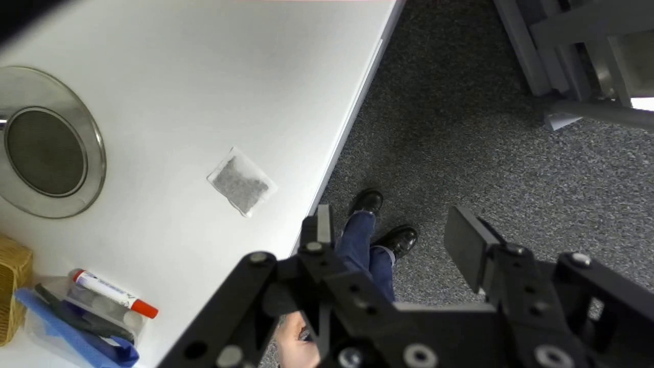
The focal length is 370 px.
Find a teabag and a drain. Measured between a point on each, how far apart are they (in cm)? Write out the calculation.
Teabag: pixel (241, 185), depth ~ 49.5 cm
Drain: pixel (46, 152), depth ~ 52.5 cm
Gap in the image plane ~ 28.4 cm
Depth gap = 52.5 - 49.5 = 3.0 cm
Total distance = sqrt(gap in the image plane**2 + depth gap**2) = sqrt(28.4**2 + 3.0**2) = 28.6 cm
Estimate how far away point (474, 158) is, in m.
1.39
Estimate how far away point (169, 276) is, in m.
0.56
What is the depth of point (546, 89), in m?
1.23
